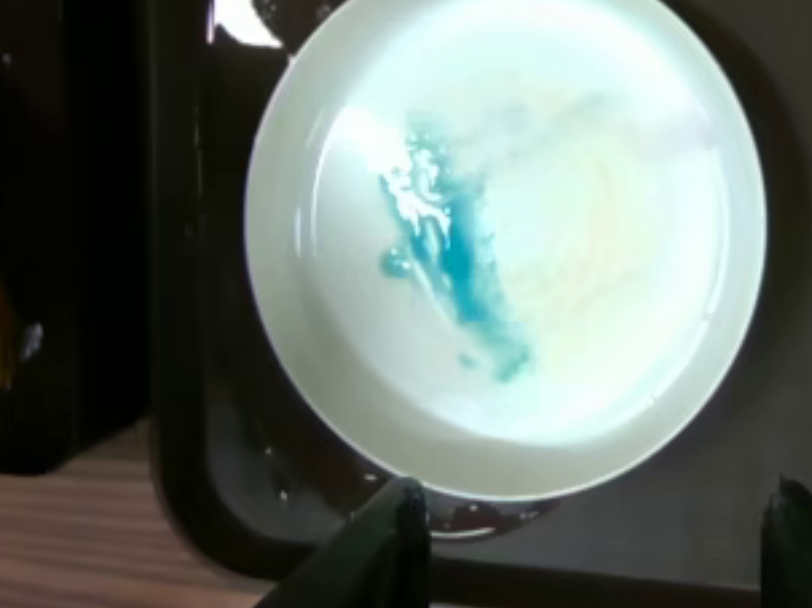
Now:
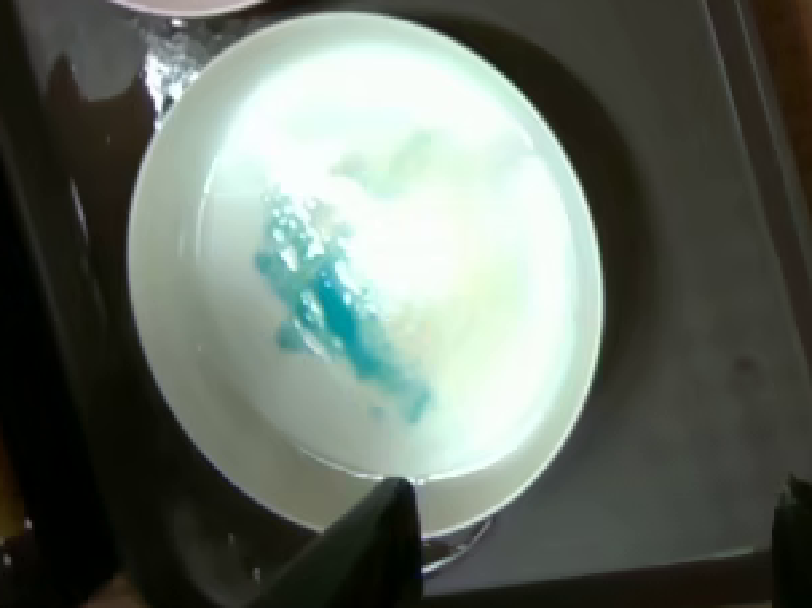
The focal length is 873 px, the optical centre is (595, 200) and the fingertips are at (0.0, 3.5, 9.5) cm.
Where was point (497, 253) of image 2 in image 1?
[642, 232]
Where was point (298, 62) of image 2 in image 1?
out of view
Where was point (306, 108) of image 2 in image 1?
[484, 37]
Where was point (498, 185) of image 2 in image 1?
[663, 165]
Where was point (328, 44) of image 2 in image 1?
out of view
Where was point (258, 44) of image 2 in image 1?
out of view
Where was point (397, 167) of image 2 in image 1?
[562, 121]
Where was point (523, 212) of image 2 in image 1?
[682, 199]
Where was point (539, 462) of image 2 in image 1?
[634, 455]
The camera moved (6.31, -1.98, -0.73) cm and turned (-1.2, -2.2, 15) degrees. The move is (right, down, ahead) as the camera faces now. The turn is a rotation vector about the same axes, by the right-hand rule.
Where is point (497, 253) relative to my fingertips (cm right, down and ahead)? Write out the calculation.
In image 1: (642, 232)
Lens distortion: small
Without the rotation = (642, 232) rotated by (1.2, 2.2, -15) degrees = (680, 196)
Parallax in x = 680 - 497 = 183 px
Pixels from centre = 680 - 595 = 85 px
Depth = (focal length × move right - pixels from centre × move ahead) / parallax = (873 × 6.31 - 85 × (-0.73)) / 183 = (5508.63 - (-62.05)) / 183 = 5570.68 / 183 = 30.4 cm
Right of the camera = (x - centre x) × depth / focal length = (497 - 595) × 30.4 / 873 = -3.4 cm
Down from the camera = (y - centre y) × depth / focal length = (253 - 200) × 30.4 / 873 = 1.8 cm
From the fingertips = (right, down, depth) - fingertips = (-3.4, 1.8, 30.4) - (0.0, 3.5, 9.5) = (-3.4, -1.7, 20.9) cm
Between the fingers? no
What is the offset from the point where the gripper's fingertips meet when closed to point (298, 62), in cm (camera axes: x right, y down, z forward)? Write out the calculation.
In image 1: out of view, so can't triangulate
Estimated depth ≈ 30.9 cm
Right of the camera = (x - centre x) × depth / focal length = (298 - 595) × 30.9 / 873 = -10.5 cm
Down from the camera = (y - centre y) × depth / focal length = (62 - 200) × 30.9 / 873 = -4.9 cm
From the fingertips = (right, down, depth) - fingertips = (-10.5, -4.9, 30.9) - (0.0, 3.5, 9.5) = (-10.5, -8.4, 21.4) cm
Between the fingers? no
